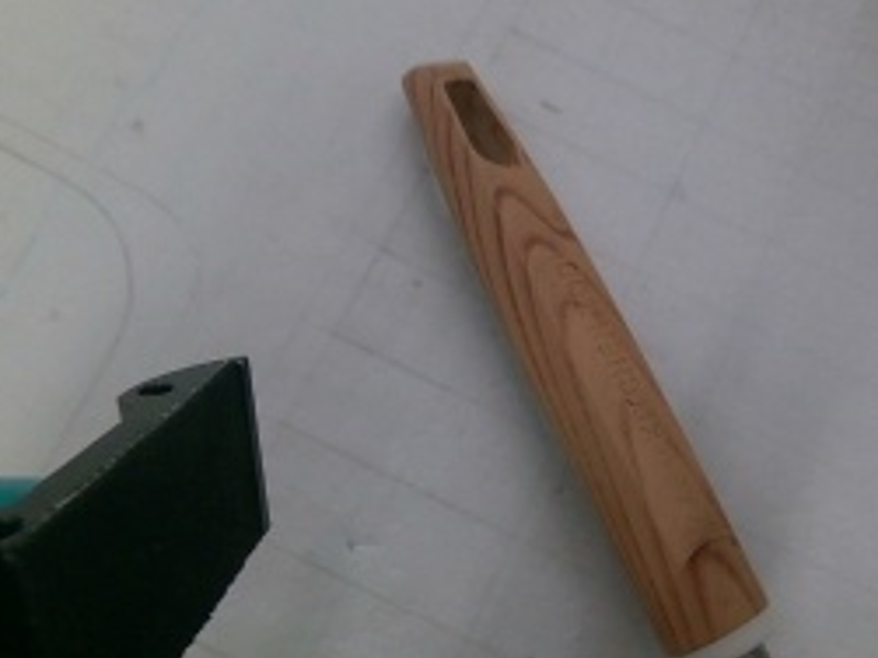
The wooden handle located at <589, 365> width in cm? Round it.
Looks like 2 cm.
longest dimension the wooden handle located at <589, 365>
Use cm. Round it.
It measures roughly 12 cm.
